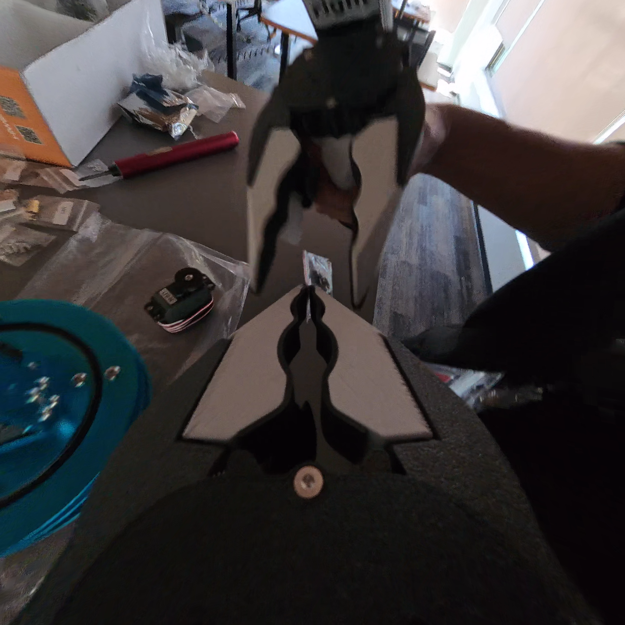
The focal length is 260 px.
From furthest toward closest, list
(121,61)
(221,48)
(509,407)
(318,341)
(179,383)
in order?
(221,48) > (121,61) > (509,407) > (318,341) > (179,383)

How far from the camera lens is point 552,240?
27.5 centimetres

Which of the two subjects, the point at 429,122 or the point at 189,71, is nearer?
the point at 429,122

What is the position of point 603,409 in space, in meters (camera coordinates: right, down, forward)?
(0.196, 0.065, 0.176)

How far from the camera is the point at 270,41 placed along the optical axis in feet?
10.859

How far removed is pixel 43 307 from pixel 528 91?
3.708 meters

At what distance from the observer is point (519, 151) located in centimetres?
23.0

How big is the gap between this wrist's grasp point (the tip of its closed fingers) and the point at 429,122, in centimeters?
16.9

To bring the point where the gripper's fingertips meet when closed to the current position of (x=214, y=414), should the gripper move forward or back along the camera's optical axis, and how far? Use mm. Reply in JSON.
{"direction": "back", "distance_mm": 84}

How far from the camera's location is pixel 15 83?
22.5cm

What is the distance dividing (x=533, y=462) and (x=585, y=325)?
111 millimetres

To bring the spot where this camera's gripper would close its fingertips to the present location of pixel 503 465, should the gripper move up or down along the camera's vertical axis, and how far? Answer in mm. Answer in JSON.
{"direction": "down", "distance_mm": 49}

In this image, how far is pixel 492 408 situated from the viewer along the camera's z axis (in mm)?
232

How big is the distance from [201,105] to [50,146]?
0.223m

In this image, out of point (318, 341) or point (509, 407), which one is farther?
point (509, 407)

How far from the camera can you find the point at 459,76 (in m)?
4.276

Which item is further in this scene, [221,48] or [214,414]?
[221,48]

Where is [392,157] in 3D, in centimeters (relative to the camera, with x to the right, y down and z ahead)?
(4.2, -8.1, 13.7)

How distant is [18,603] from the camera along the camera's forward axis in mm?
142

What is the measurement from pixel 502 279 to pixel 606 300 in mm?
2102

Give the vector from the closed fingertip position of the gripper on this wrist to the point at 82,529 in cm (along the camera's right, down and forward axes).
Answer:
(-4.3, 5.5, -10.4)

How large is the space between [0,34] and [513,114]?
360.3cm

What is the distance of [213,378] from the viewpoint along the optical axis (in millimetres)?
79

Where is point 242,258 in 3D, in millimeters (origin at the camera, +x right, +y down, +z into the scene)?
(-78, -60, 290)

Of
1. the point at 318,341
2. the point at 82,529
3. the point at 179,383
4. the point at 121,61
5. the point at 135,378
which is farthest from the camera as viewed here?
the point at 121,61

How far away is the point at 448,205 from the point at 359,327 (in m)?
2.901

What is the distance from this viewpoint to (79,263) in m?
0.242
